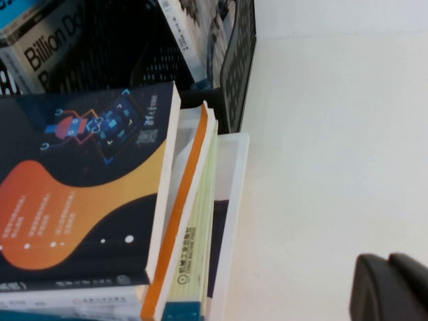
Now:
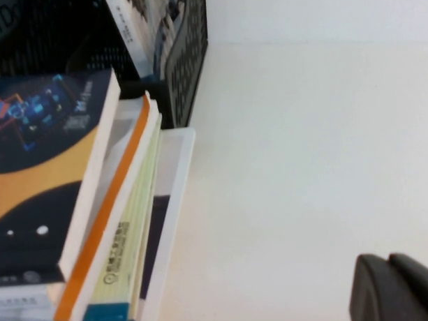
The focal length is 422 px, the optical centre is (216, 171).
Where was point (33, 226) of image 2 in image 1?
[122, 235]
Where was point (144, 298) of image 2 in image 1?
[211, 296]
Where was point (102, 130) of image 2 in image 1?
[169, 143]
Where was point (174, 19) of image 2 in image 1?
[223, 19]
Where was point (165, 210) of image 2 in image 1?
[225, 213]
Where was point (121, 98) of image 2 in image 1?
[181, 108]
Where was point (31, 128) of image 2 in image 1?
[108, 142]
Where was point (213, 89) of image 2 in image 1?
[262, 87]
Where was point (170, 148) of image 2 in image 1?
[226, 152]
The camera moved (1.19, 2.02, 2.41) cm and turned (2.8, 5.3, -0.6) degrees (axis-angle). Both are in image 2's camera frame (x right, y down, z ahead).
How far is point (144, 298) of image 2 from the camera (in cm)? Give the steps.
Same point in image 1: (211, 296)
Lens distortion: small
Corrected for the turn = (211, 296) rotated by (-2.8, -5.3, 0.6) degrees = (170, 319)
Disparity in x = 170 − 144 = 26 px
Pixels from centre = 170 − 216 = -46 px
Depth = (focal length × move right − pixels from centre × move ahead) / disparity = (422 × 1.19 − (-46) × 2.41) / 26 = (502.18 − (-110.86)) / 26 = 613.04 / 26 = 23.6 cm
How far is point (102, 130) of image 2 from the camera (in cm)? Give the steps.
Same point in image 1: (169, 143)
Lens distortion: small
Corrected for the turn = (169, 143) rotated by (-2.8, -5.3, 0.6) degrees = (129, 163)
Disparity in y = 163 − 130 = 33 px
Pixels from centre = 163 − 171 = -8 px
Depth = (focal length × move down − pixels from centre × move ahead) / disparity = (422 × 2.02 − (-8) × 2.41) / 33 = (852.44 − (-19.28)) / 33 = 871.72 / 33 = 26.4 cm
